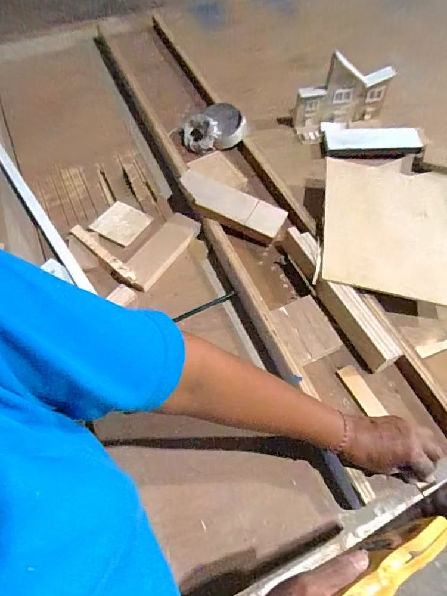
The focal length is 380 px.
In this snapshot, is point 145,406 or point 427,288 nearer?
point 145,406

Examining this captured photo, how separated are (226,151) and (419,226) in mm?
376

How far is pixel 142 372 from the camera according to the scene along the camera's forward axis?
269mm

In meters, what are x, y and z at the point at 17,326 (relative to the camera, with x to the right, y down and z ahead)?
(-0.104, 0.015, 0.192)

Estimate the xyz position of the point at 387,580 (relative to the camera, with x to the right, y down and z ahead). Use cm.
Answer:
(12.0, 20.7, 26.3)

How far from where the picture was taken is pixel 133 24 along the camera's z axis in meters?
0.958

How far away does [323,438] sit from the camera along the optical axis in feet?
1.273

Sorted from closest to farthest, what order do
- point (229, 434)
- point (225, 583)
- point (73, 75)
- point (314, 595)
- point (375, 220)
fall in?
point (314, 595) → point (225, 583) → point (229, 434) → point (375, 220) → point (73, 75)

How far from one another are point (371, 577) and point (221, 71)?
3.921 feet

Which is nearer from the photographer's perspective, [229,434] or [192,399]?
[192,399]

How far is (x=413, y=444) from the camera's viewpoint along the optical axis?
38.8cm

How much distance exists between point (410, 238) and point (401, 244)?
0.024 m

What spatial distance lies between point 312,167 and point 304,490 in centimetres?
60.0

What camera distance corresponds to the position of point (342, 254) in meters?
0.569

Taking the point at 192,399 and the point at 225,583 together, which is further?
the point at 225,583

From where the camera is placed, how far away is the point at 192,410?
0.320 m

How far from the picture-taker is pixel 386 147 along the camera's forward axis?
76.6 cm

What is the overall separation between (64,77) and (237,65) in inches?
17.51

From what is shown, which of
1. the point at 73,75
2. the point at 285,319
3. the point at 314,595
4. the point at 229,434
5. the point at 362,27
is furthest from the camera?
the point at 362,27

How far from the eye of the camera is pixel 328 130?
0.805 metres

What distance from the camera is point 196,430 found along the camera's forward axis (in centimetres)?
47.0

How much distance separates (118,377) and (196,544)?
270mm

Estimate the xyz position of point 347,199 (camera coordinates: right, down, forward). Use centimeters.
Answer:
(20.4, -16.0, 63.8)
